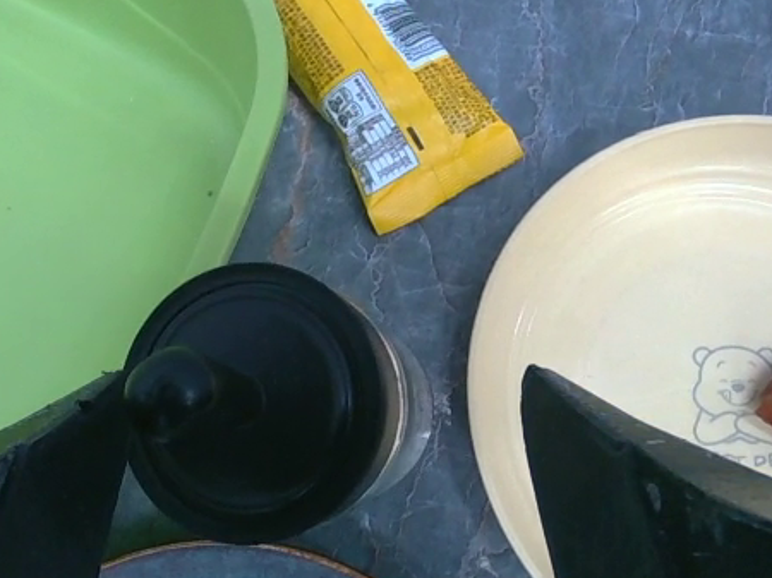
Q1. To get to the lime-green tub near [33, 79], must the yellow snack packet move right or left in the picture?
A: right
B: left
A1. B

Q2. In the picture, would the cream plate near [699, 258] be moved right or left to get to the lime-green tub near [33, 79]?
A: left
B: right
A2. A

Q3. Is the Euclidean distance from the gripper fingertips to the round black lid at most 20 millimetres?
A: Yes
B: No
A3. B

Q4. If the round black lid were pushed to the yellow snack packet, would it move closer to the viewer or farther from the viewer?
A: closer
B: farther
A4. B

Q5. moving the gripper 300 millimetres forward: do the fingertips end up past the lime-green tub near [33, 79]?
A: Yes
B: No
A5. A

Q6. In the image, to move the round black lid to the lime-green tub near [33, 79], is the direction down or up?
A: up
B: down
A6. A

